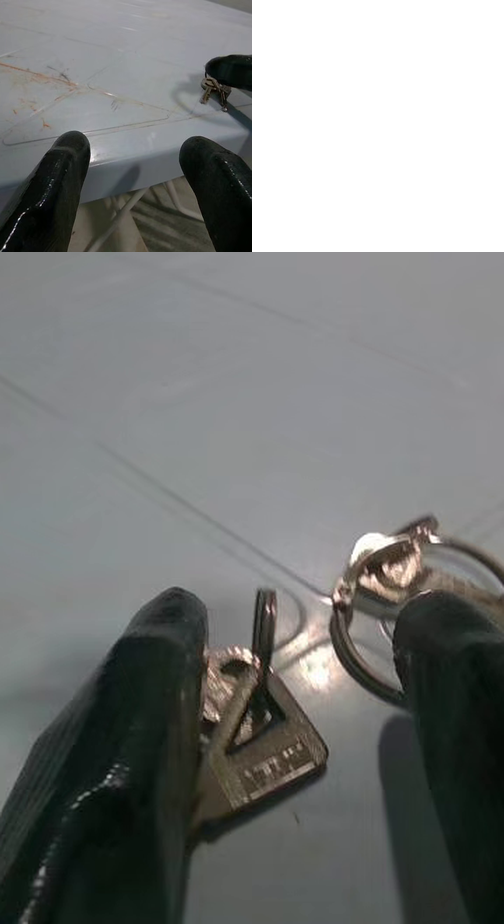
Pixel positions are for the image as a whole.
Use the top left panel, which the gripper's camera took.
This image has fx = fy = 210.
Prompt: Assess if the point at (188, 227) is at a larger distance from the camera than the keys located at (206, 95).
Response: yes

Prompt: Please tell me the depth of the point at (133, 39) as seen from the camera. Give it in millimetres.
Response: 323mm

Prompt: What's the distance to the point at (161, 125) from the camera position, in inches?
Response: 6.6in

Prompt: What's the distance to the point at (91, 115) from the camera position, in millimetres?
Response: 165mm

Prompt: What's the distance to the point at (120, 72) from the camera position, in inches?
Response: 9.0in

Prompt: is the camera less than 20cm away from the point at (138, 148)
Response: yes

